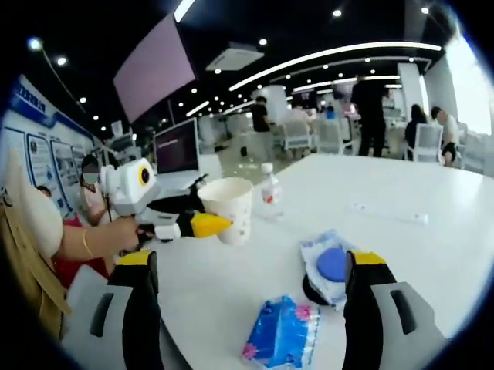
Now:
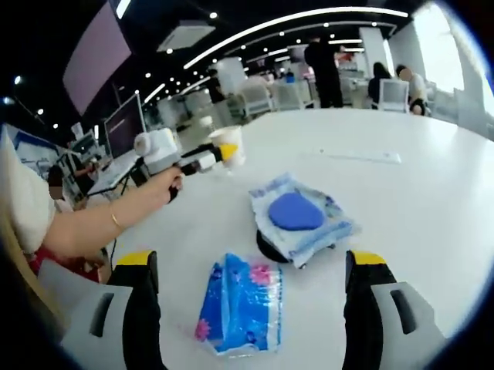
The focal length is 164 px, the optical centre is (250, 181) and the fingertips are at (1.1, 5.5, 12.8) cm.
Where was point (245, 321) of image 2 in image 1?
[287, 346]
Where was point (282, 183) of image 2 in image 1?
[328, 238]
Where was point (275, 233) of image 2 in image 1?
[322, 282]
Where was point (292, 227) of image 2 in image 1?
[335, 279]
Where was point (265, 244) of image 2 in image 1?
[310, 290]
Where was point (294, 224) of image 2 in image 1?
[337, 276]
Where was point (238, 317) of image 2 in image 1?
[283, 344]
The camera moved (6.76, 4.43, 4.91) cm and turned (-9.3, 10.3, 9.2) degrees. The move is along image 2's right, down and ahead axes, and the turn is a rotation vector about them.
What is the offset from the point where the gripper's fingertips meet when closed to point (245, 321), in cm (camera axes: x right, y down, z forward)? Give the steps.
Match in image 1: (287, 346)
Lens distortion: too large to triangulate
Depth ~ 14.0 cm
Right of the camera ~ -0.6 cm
Down from the camera ~ 16.3 cm
From the fingertips = (right, down, depth) - fingertips = (-0.6, 16.3, 14.0) - (1.1, 5.5, 12.8) = (-1.7, 10.8, 1.2) cm
Would the fingertips close on that exact spot? no
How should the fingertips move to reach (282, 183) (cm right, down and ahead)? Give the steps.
Match in image 1: (328, 238)
Lens distortion: too large to triangulate
Depth ~ 33.4 cm
Right of the camera = (x - centre x) * depth / focal length = (282 - 250) * 33.4 / 164 = 6.5 cm
Down from the camera = (y - centre y) * depth / focal length = (183 - 181) * 33.4 / 164 = 0.4 cm
From the fingertips = (right, down, depth) - fingertips = (6.5, 0.4, 33.4) - (1.1, 5.5, 12.8) = (5.4, -5.1, 20.6) cm
Would the fingertips close on that exact spot? no
